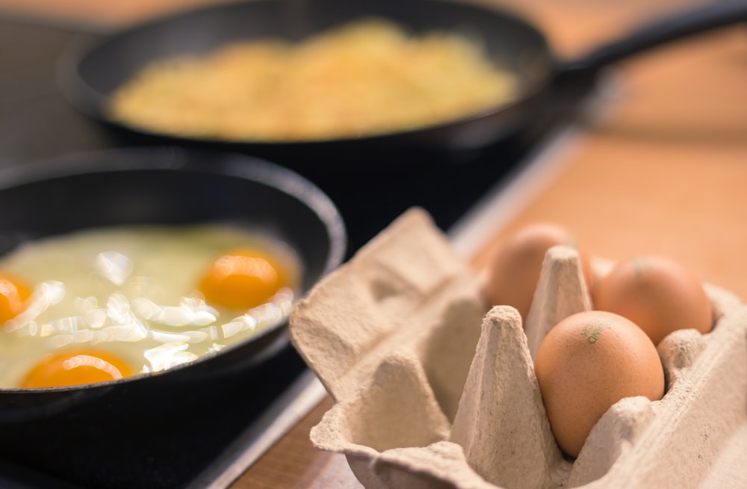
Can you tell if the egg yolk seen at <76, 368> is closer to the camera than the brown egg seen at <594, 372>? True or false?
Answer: false
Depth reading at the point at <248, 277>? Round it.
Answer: around 22 inches
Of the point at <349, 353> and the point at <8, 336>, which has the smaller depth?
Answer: the point at <349, 353>
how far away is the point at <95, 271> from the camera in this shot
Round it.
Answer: around 23 inches
